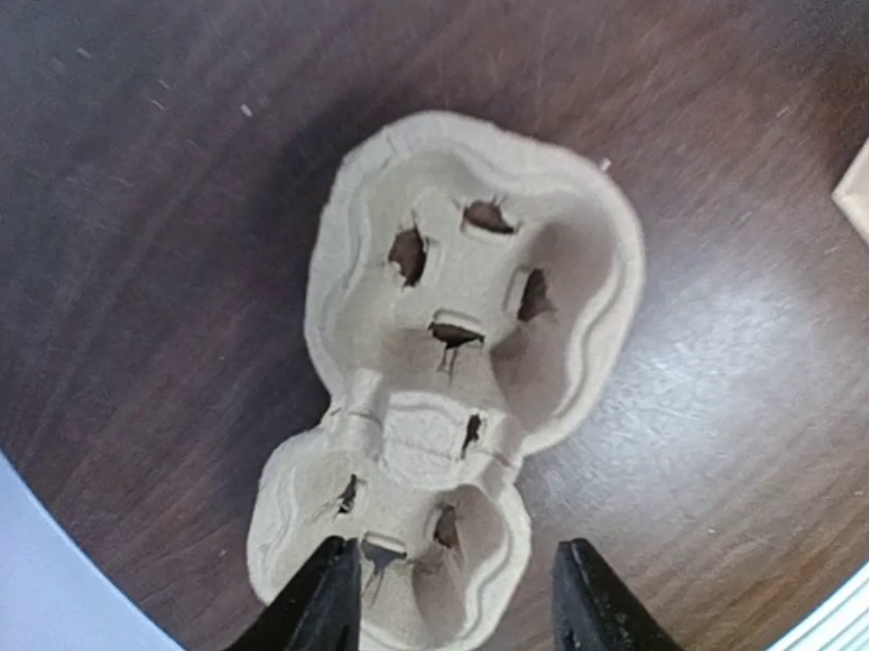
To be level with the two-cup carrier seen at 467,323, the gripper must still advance 4.9 in.
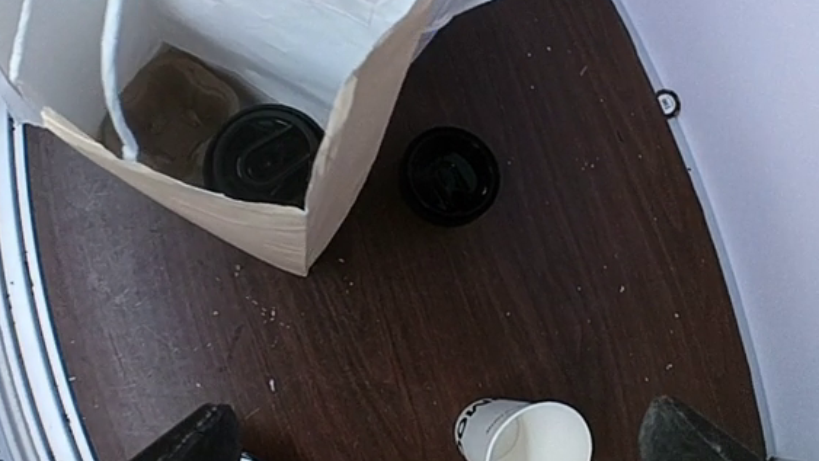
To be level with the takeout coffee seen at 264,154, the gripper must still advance 8.9 in.
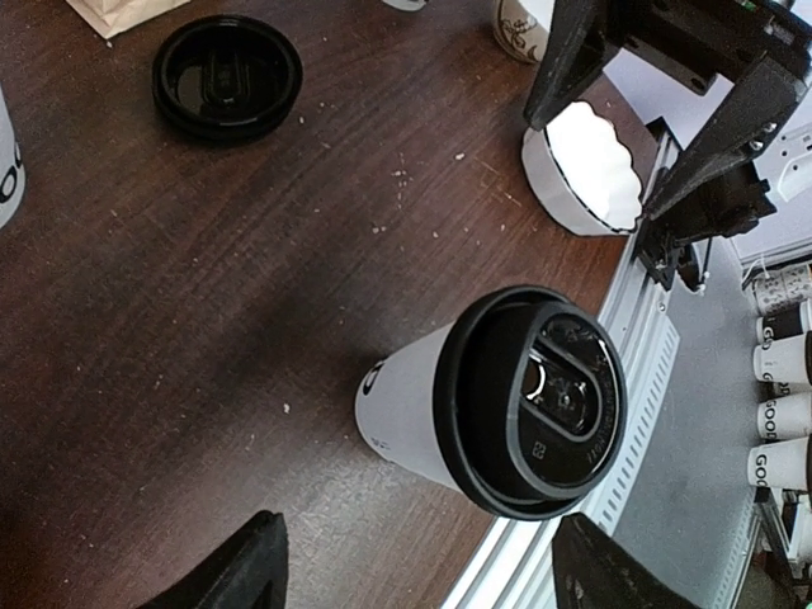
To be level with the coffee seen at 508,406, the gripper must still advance 1.4 in.
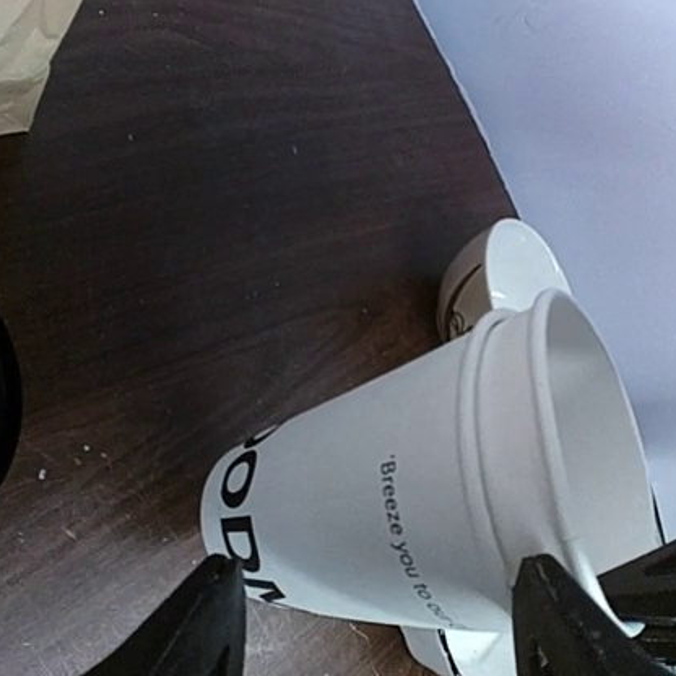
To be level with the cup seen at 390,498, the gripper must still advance 0.9 in.
